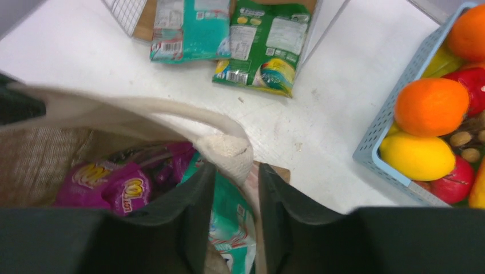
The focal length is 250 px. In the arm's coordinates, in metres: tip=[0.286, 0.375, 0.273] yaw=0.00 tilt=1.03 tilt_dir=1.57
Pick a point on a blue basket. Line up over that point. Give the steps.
Blue basket: pixel (366, 156)
Going straight down, the gripper lands at: (235, 166)
Error right in the image ≈ 0.186 m
Error up in the image ≈ 0.023 m
Image right, in the arm's axes = (cos(yaw), sin(yaw)) = (cos(0.00), sin(0.00)) = (1.000, 0.000)
Image up, in the arm's axes = (-sin(yaw), cos(yaw)) = (0.000, 1.000)
Move = error right * image right + error up * image up = 0.186 * (1.000, 0.000) + 0.023 * (0.000, 1.000) = (0.186, 0.023) m
Goal = tip + move = (0.286, 0.375) + (0.186, 0.023) = (0.472, 0.398) m
Distance to move = sqrt(0.186^2 + 0.023^2) = 0.187 m
Already lined up (within 0.02 m)? 0.187 >= 0.02, so no
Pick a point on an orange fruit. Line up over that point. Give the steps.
Orange fruit: pixel (433, 99)
Going straight down, the gripper lands at: (235, 166)
Error right in the image ≈ 0.221 m
Error up in the image ≈ 0.079 m
Image right, in the arm's axes = (cos(yaw), sin(yaw)) = (cos(0.00), sin(0.00)) = (1.000, 0.000)
Image up, in the arm's axes = (-sin(yaw), cos(yaw)) = (0.000, 1.000)
Move = error right * image right + error up * image up = 0.221 * (1.000, 0.000) + 0.079 * (0.000, 1.000) = (0.221, 0.079) m
Goal = tip + move = (0.286, 0.375) + (0.221, 0.079) = (0.507, 0.454) m
Distance to move = sqrt(0.221^2 + 0.079^2) = 0.235 m
Already lined up (within 0.02 m)? 0.235 >= 0.02, so no
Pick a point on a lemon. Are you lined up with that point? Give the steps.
Lemon: pixel (420, 156)
Going straight down, the gripper lands at: (235, 166)
Error right in the image ≈ 0.234 m
Error up in the image ≈ 0.019 m
Image right, in the arm's axes = (cos(yaw), sin(yaw)) = (cos(0.00), sin(0.00)) = (1.000, 0.000)
Image up, in the arm's axes = (-sin(yaw), cos(yaw)) = (0.000, 1.000)
Move = error right * image right + error up * image up = 0.234 * (1.000, 0.000) + 0.019 * (0.000, 1.000) = (0.234, 0.019) m
Goal = tip + move = (0.286, 0.375) + (0.234, 0.019) = (0.520, 0.394) m
Distance to move = sqrt(0.234^2 + 0.019^2) = 0.235 m
Lined up (within 0.02 m)? 0.235 >= 0.02, so no
